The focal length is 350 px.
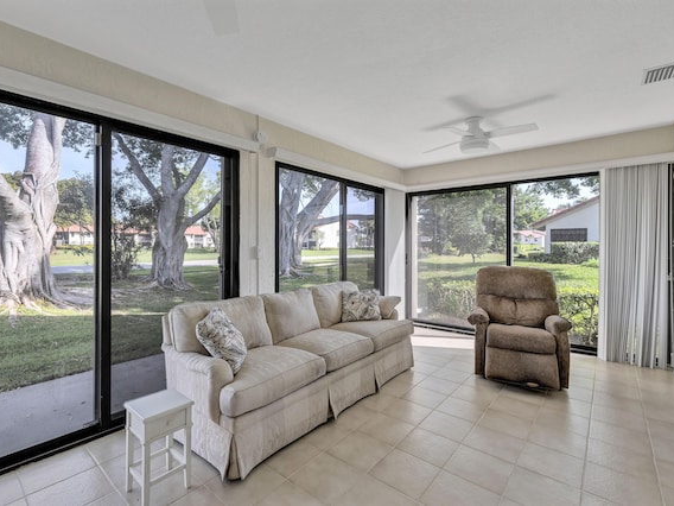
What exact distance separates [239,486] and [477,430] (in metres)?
1.67

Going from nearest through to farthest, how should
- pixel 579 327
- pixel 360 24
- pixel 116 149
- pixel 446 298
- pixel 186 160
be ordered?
pixel 360 24
pixel 116 149
pixel 186 160
pixel 579 327
pixel 446 298

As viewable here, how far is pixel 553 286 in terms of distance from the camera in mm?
3649

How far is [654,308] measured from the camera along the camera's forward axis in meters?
3.75

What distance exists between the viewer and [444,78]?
268 cm

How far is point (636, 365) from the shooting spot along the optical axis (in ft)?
12.5

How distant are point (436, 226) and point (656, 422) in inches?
141

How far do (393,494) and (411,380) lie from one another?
166 cm

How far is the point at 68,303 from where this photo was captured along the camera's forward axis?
2.40 metres

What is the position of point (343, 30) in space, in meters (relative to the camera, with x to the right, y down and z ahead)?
(0.04, -1.35, 2.10)

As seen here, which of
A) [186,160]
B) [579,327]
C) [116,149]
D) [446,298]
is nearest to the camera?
[116,149]

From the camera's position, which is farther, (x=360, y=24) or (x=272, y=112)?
(x=272, y=112)

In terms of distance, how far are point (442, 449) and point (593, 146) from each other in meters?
3.94

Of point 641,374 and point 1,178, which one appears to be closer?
point 1,178

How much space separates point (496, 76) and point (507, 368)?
2.55 metres

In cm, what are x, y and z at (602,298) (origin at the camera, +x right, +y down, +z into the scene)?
(311, 54, 406)

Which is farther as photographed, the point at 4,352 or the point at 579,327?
the point at 579,327

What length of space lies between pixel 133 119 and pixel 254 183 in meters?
1.17

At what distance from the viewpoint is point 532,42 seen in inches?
86.5

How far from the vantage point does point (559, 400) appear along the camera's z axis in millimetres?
3003

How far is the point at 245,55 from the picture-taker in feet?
7.82

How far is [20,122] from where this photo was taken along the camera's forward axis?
2198 mm

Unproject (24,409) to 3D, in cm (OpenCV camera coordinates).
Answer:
(-204, 102, 227)
